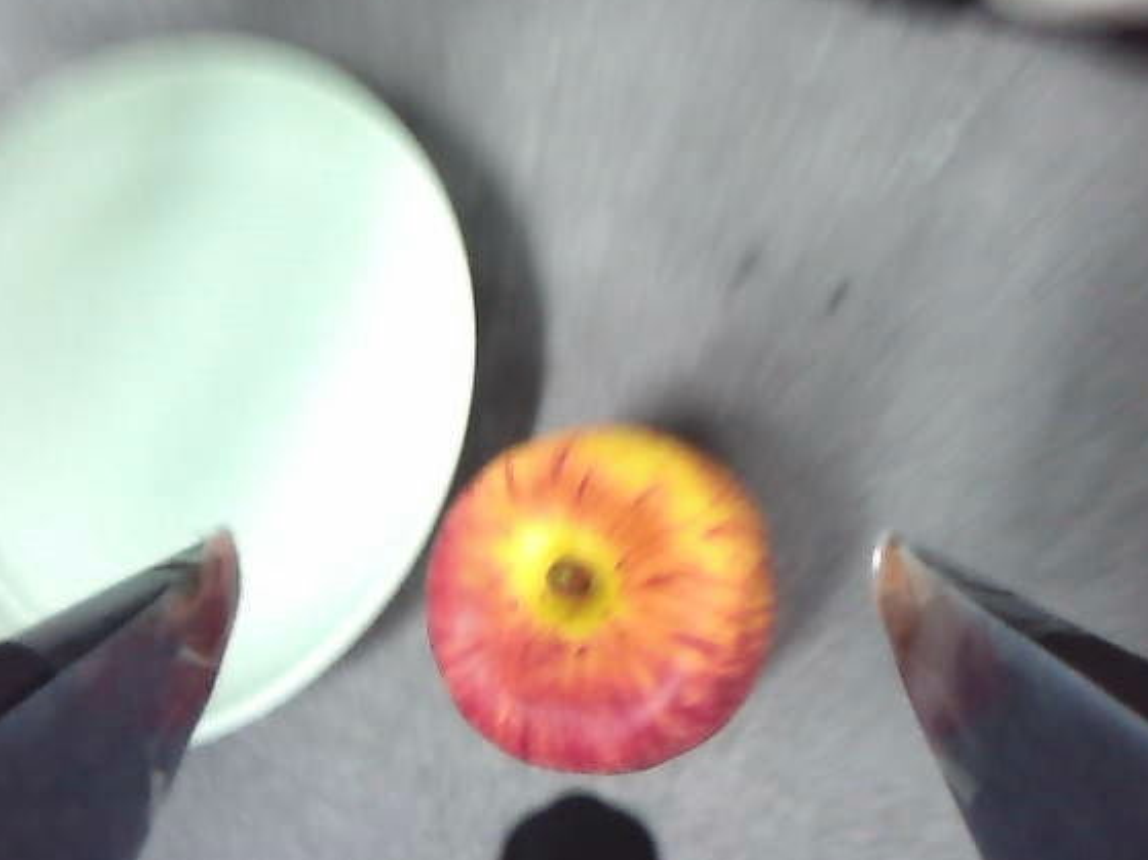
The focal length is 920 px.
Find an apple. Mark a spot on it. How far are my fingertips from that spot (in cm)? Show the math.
Where the fingertips would meet: at (563, 557), depth ≈ 13.4 cm
Apple: at (600, 588), depth ≈ 17.5 cm
Forward = object depth − fingertip depth = 17.5 − 13.4 = 4.1 cm
Right of the fingertips ≈ 0.7 cm
Down from the fingertips ≈ 1.4 cm
Total distance = √(forward² + right² + down²) = √(4.1² + 0.7² + 1.4²) = 4.4 cm
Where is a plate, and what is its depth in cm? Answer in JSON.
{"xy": [185, 315], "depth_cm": 28.1}
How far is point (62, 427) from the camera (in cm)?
28.0
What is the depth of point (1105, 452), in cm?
21.6
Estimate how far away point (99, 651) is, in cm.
9.5
